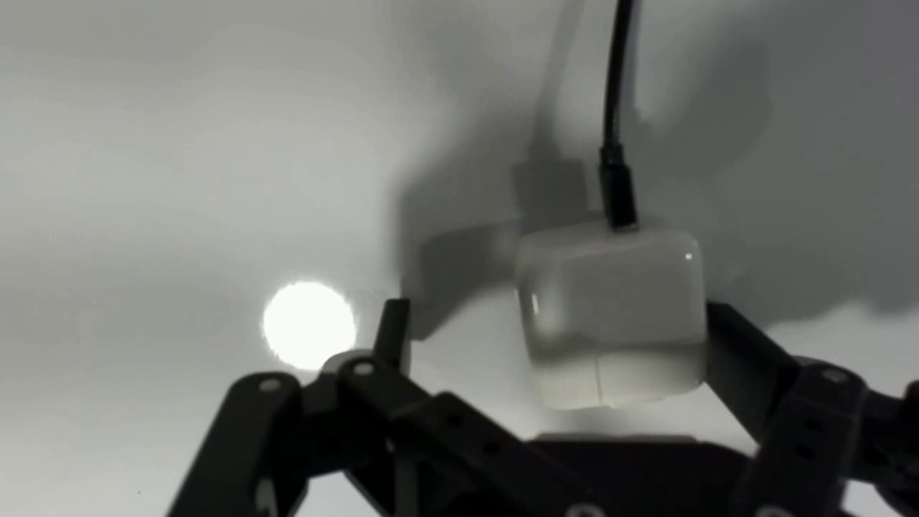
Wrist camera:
In reality, the white charger block is 5 cm wide.
